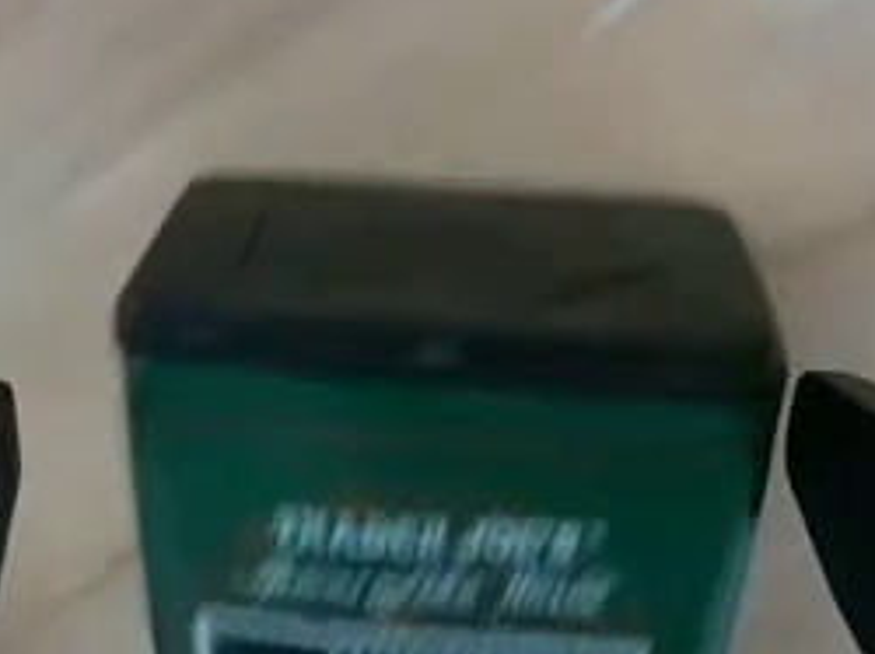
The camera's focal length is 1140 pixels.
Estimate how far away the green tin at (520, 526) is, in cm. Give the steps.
Physical span ≈ 5.6 cm
Endpoints: (138, 526), (754, 526)
Span in the image = 754 - 138 = 616 px
Depth = focal length · physical span / span in the image = 1140 · 5.6 / 616 = 10.4 cm
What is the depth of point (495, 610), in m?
0.105
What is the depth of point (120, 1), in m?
0.116
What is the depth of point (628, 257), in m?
0.104
